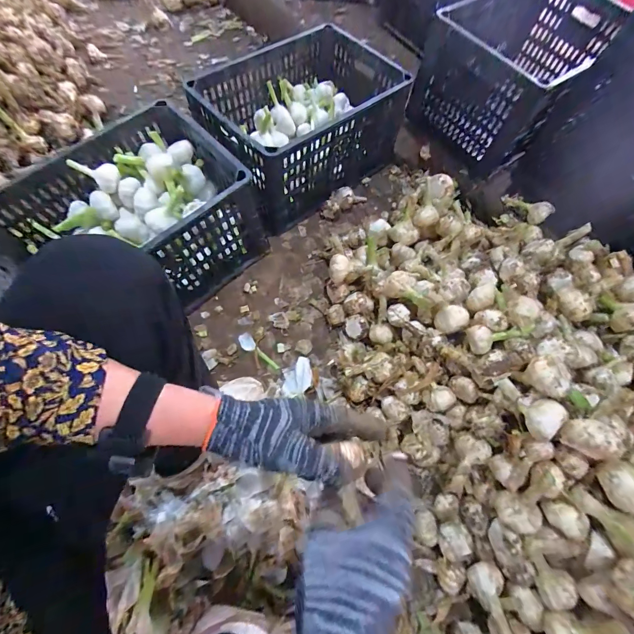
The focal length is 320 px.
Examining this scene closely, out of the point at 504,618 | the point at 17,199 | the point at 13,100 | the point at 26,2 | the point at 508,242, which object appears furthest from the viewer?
the point at 26,2

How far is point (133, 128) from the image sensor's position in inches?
25.55

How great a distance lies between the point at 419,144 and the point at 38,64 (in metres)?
1.136

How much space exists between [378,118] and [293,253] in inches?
17.44

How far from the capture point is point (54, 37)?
39.34 inches

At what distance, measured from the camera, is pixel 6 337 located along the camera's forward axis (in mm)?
233

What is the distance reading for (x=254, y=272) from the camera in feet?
2.563

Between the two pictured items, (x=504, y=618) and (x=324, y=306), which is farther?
(x=324, y=306)

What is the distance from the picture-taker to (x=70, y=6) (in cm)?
116.1

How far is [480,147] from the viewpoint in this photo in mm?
805

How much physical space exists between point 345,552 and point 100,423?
20.7 cm

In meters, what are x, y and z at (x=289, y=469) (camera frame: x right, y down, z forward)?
(-0.023, 0.126, 0.265)

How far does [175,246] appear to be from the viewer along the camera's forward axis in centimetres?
58.1

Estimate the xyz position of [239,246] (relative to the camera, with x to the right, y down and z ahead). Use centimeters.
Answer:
(-16.8, -15.3, 69.8)

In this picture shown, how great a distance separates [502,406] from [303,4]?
136.0cm

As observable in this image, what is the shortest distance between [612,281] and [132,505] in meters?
0.926

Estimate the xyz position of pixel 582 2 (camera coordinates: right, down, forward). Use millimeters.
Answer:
(663, -784, 804)

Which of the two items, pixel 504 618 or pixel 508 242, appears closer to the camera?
pixel 504 618

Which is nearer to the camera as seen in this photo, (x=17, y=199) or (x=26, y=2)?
(x=17, y=199)

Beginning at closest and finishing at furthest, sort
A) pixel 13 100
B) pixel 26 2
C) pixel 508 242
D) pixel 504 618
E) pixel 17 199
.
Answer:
1. pixel 504 618
2. pixel 17 199
3. pixel 508 242
4. pixel 13 100
5. pixel 26 2

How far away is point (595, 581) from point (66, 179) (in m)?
1.109

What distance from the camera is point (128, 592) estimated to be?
1.512ft

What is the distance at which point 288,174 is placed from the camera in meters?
0.710
